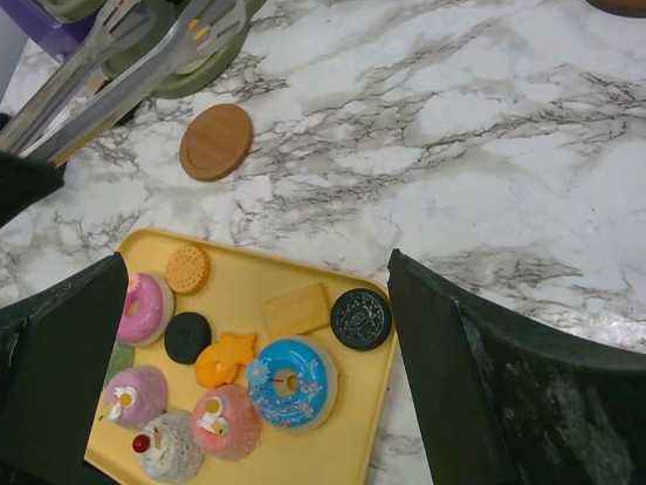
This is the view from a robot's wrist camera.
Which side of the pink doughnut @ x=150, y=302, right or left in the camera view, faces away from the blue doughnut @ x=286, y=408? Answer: left
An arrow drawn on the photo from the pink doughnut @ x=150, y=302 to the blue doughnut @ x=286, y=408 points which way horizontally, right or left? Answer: right
